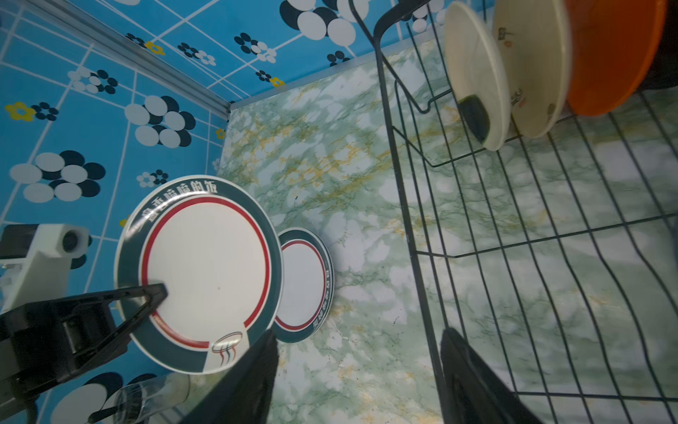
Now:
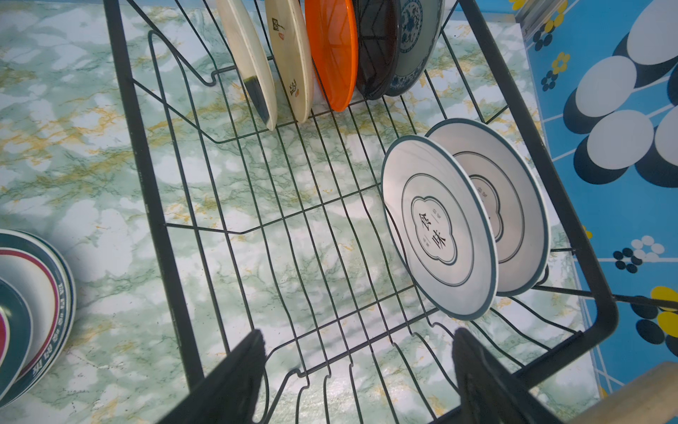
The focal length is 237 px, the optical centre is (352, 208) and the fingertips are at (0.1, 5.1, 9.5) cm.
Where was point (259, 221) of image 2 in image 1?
[474, 246]
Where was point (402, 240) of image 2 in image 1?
out of view
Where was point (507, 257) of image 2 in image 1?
out of view
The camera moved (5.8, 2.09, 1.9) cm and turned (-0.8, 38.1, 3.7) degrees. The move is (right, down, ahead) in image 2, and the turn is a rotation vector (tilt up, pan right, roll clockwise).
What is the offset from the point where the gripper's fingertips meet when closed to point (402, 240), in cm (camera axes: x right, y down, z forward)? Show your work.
Same point in image 1: out of view, so can't triangulate
Depth by eye ≈ 29.2 cm
Right of the camera ≈ 6.2 cm
Down from the camera ≈ 3.7 cm
From the fingertips = (right, down, depth) - fingertips = (6.2, 3.7, 29.2) - (0.1, 5.1, 9.5) = (6.1, -1.4, 19.7) cm
Would the fingertips close on that exact spot? no
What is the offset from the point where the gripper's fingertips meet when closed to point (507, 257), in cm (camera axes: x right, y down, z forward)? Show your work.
Same point in image 1: out of view, so can't triangulate
Depth by eye ≈ 21.4 cm
Right of the camera ≈ 14.0 cm
Down from the camera ≈ 4.1 cm
From the fingertips = (right, down, depth) - fingertips = (14.0, 4.1, 21.4) - (0.1, 5.1, 9.5) = (13.9, -1.0, 11.9) cm
Would the fingertips close on that exact spot? no
